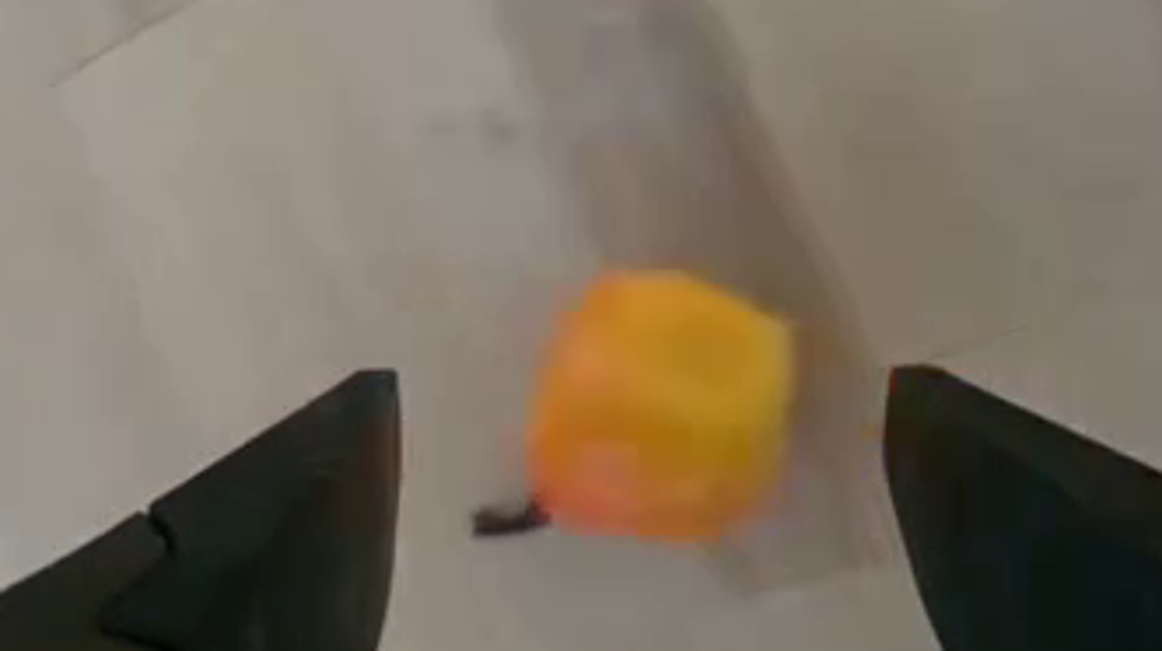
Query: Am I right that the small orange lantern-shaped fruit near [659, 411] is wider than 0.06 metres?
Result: no
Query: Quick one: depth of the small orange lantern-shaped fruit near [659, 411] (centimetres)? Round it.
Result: ~11 centimetres
